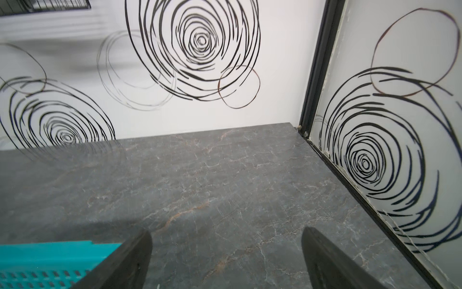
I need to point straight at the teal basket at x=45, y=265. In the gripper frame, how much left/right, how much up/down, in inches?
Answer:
It's 6.8 inches to the left and 3.0 inches down in the gripper's frame.
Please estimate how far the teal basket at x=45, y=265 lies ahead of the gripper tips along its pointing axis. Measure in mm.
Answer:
25 millimetres more.
